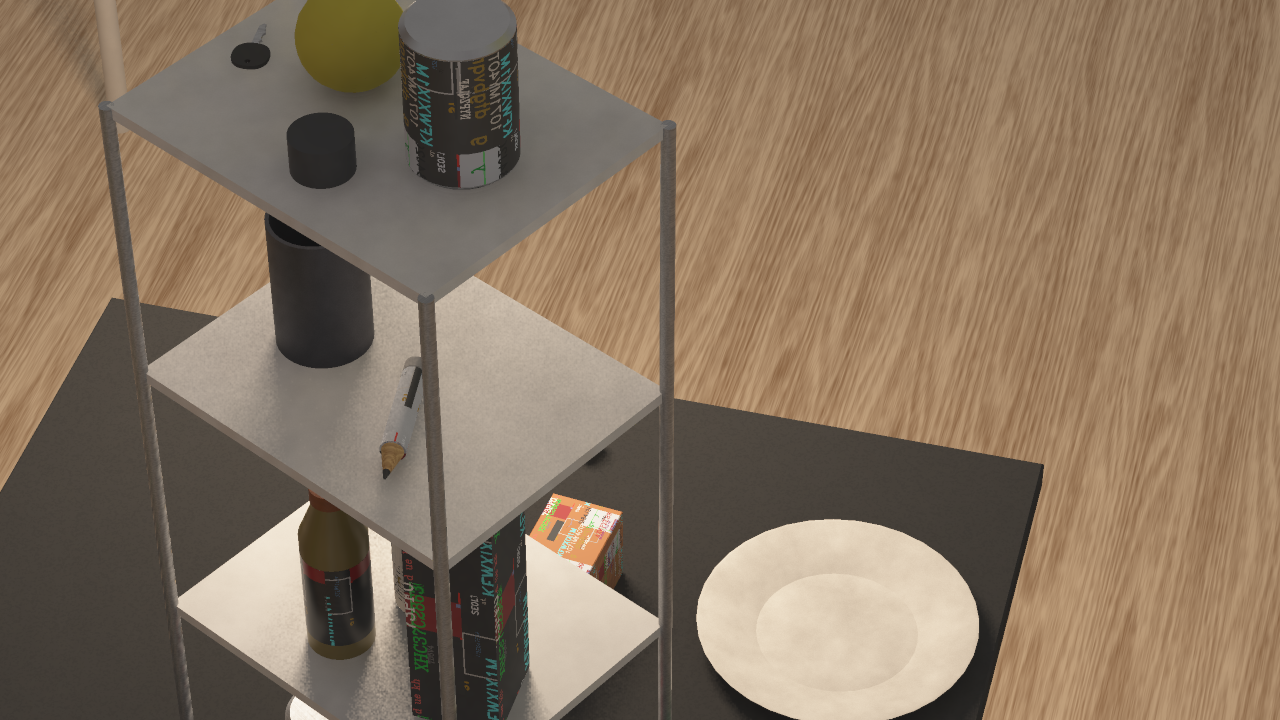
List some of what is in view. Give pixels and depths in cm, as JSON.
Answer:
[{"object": "marker", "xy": [402, 415], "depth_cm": 237.2}, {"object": "key", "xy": [252, 52], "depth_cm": 231.3}]

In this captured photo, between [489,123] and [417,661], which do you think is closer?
[489,123]

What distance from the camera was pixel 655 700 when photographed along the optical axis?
2.846m

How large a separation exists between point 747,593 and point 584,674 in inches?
16.11

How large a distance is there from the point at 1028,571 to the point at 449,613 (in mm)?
1758

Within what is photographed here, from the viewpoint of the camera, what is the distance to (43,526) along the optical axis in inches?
117.97

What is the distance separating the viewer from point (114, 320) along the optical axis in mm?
3195

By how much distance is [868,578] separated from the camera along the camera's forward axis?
9.657ft

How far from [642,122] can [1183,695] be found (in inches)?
69.46

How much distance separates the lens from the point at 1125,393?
13.781 ft

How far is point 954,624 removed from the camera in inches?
113.79

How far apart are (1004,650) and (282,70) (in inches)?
70.32

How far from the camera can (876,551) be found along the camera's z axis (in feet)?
9.697

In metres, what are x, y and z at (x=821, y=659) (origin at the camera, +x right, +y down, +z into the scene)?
(0.150, 0.248, 2.875)

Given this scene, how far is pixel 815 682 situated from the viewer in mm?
2855

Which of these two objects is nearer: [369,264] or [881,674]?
[369,264]

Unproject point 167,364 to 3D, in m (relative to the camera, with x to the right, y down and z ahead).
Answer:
(-0.332, 0.003, 2.438)

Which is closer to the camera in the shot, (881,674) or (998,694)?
(881,674)
